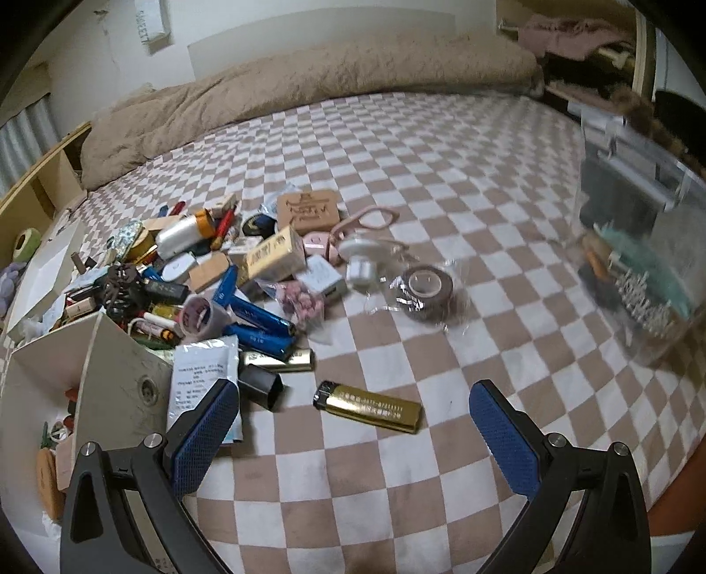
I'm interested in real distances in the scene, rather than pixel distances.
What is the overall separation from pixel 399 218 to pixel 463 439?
24.1 centimetres

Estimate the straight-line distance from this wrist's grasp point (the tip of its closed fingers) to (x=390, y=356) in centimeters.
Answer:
8.3

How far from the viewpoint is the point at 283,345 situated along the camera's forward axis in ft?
0.68

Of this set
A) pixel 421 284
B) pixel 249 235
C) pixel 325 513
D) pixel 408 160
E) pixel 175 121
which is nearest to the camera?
pixel 325 513

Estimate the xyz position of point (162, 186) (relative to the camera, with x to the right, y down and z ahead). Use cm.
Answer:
(-46.0, -27.9, 48.6)

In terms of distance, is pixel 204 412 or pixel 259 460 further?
pixel 259 460

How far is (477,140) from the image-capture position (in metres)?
0.43

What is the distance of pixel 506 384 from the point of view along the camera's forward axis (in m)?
0.18

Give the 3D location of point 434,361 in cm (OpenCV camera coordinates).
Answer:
(6.1, 4.5, 20.0)

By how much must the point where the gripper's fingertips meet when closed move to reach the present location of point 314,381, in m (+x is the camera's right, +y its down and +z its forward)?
(-0.032, 0.023, 0.073)

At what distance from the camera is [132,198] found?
49.3 centimetres

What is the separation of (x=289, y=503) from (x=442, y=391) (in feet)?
0.45

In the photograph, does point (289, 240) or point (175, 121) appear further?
point (175, 121)

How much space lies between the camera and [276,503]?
5.74 inches

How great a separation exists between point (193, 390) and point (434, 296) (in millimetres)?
204

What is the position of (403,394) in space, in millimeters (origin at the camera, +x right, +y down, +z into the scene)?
(35, 66, 189)

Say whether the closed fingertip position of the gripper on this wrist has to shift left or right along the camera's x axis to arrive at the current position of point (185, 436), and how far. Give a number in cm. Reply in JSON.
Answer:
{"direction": "left", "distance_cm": 5.4}

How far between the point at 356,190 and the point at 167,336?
0.30 m

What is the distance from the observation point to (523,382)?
7.01 inches

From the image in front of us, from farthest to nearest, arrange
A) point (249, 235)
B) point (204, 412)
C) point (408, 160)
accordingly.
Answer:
point (408, 160), point (249, 235), point (204, 412)

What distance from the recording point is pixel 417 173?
0.36 metres

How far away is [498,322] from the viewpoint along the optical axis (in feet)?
0.69

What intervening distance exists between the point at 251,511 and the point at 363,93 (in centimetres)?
97.9

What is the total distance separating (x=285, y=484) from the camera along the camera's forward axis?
15.4 centimetres

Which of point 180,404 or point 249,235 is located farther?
point 249,235

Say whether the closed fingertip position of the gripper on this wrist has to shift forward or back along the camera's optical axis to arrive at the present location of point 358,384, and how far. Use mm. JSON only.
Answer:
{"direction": "forward", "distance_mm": 68}

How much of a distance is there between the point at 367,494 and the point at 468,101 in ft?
2.91
